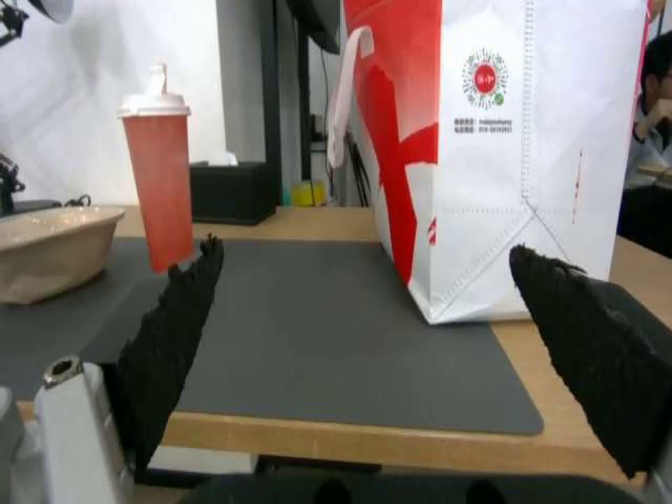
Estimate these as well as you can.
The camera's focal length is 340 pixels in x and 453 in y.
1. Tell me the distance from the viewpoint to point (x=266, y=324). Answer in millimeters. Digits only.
392
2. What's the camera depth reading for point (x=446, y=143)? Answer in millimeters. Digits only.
348
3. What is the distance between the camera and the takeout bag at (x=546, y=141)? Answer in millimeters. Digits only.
342
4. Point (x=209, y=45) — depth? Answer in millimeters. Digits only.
870
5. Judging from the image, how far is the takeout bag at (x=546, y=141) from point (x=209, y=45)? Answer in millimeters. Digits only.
820
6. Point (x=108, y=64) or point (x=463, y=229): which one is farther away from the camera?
point (x=108, y=64)
